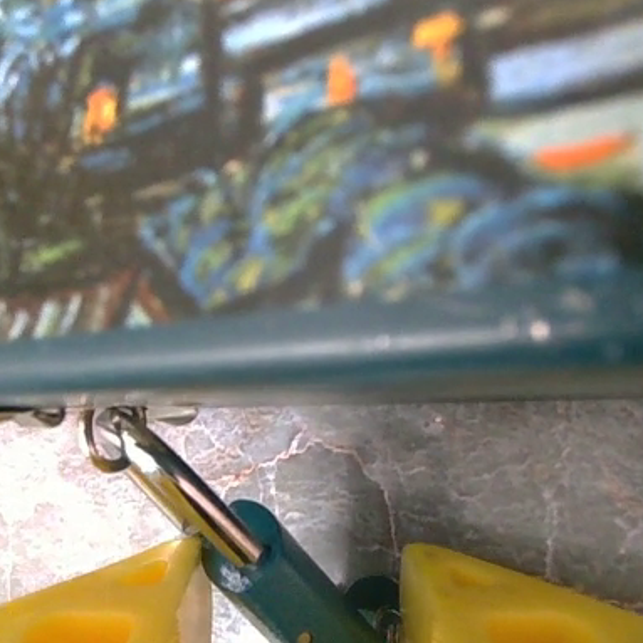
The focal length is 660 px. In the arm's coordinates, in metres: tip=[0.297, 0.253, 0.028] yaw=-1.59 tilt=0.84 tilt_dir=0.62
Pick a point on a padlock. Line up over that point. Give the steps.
Padlock: pixel (306, 616)
Where the gripper would land: (311, 575)
Offset right in the picture ~ 0.004 m
Offset up in the picture ~ -0.004 m
Picture right, in the arm's axes = (cos(yaw), sin(yaw)) = (cos(-1.59), sin(-1.59)) = (-0.019, -1.000)
Picture up, in the arm's axes = (-sin(yaw), cos(yaw)) = (1.000, -0.019)
Move = offset right * picture right + offset up * picture up = 0.004 * (-0.019, -1.000) + (-0.004) * (1.000, -0.019) = (-0.004, -0.004) m
New position = tip + move = (0.297, 0.253) + (-0.004, -0.004) = (0.293, 0.249) m
Distance to move = sqrt((-0.004)**2 + (-0.004)**2) = 0.006 m
Lined up to begin with (within 0.02 m)? 0.006 < 0.02, so yes
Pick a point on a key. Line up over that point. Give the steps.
Key: pixel (242, 553)
Where the gripper would land: (311, 575)
Offset right in the picture ~ -0.001 m
Offset up in the picture ~ 0.004 m
Picture right, in the arm's axes = (cos(yaw), sin(yaw)) = (cos(-1.59), sin(-1.59)) = (-0.019, -1.000)
Picture up, in the arm's axes = (-sin(yaw), cos(yaw)) = (1.000, -0.019)
Move = offset right * picture right + offset up * picture up = -0.001 * (-0.019, -1.000) + 0.004 * (1.000, -0.019) = (0.004, 0.001) m
New position = tip + move = (0.297, 0.253) + (0.004, 0.001) = (0.301, 0.254) m
Distance to move = sqrt(0.004**2 + 0.001**2) = 0.004 m
Lined up to begin with (within 0.02 m)? 0.004 < 0.02, so yes
